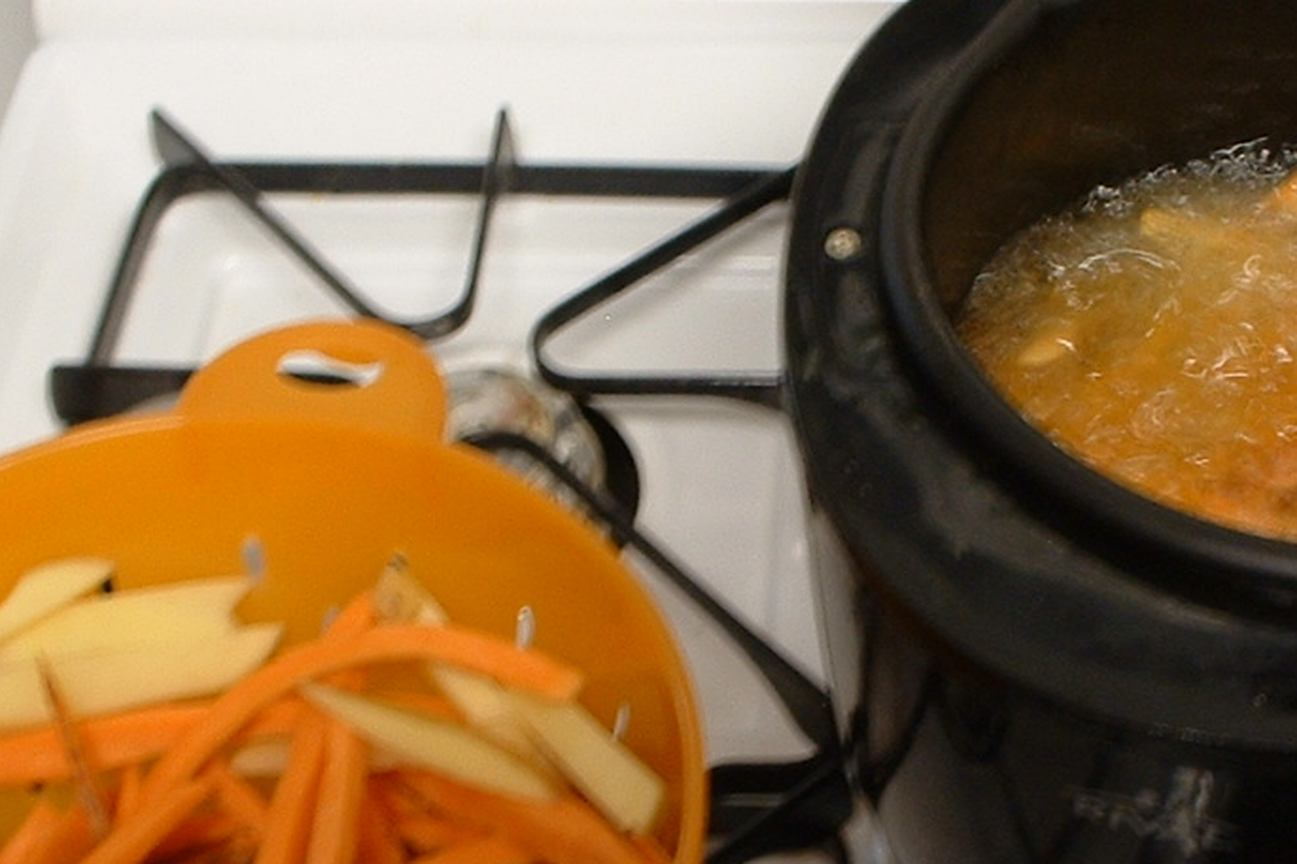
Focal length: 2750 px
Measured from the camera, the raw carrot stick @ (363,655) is 0.613 m away.
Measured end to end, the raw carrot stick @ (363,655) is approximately 0.097 m.
